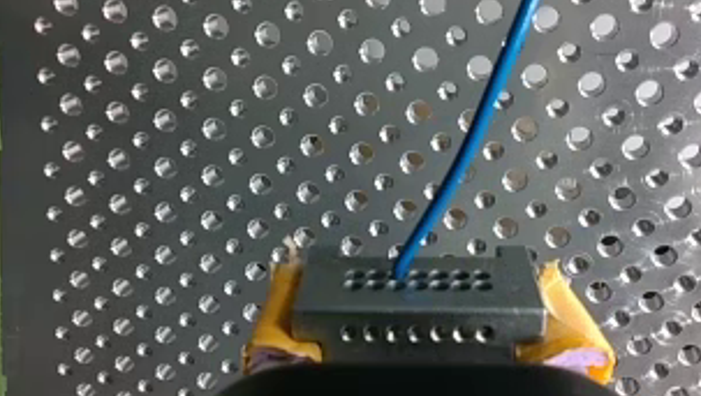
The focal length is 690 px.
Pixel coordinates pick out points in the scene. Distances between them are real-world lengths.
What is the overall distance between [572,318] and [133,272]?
0.775 feet

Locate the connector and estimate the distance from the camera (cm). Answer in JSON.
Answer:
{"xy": [417, 304], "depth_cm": 11.8}

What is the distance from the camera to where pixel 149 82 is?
0.918ft

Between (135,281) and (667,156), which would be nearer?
(667,156)

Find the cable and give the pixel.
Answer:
(489, 98)

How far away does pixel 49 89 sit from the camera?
291 millimetres

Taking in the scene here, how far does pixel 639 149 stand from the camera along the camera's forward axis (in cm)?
24.7

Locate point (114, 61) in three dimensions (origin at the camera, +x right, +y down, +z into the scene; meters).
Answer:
(-0.092, -0.053, 0.281)

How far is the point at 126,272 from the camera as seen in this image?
314mm

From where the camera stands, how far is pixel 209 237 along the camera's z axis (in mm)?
299

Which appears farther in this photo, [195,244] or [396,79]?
[195,244]

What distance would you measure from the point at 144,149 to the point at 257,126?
0.050 metres

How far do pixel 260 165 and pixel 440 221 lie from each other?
0.247 ft

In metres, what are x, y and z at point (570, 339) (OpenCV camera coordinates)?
(0.037, 0.024, 0.114)

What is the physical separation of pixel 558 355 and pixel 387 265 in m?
0.035

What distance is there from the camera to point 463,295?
119 mm

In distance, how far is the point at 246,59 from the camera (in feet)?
0.885

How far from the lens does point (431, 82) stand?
25.4 centimetres

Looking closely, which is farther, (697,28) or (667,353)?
(667,353)
